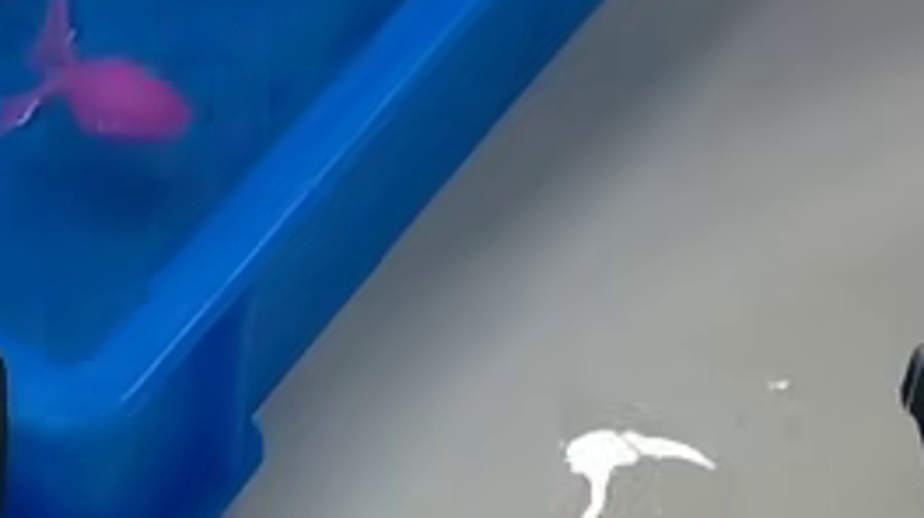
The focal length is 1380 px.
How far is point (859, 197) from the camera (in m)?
0.295
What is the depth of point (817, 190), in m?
0.295
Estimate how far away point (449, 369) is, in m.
0.265
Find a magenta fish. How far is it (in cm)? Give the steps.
Pixel: (113, 92)
Endpoints: (37, 69), (180, 135)
Size in the image = sqrt((180 - 37)^2 + (135 - 69)^2) = 157 px
Physical size: about 3.0 cm
Distance from the camera = focal length * physical size / size in the image = 1380 * 3.0 / 157 = 26.4 cm
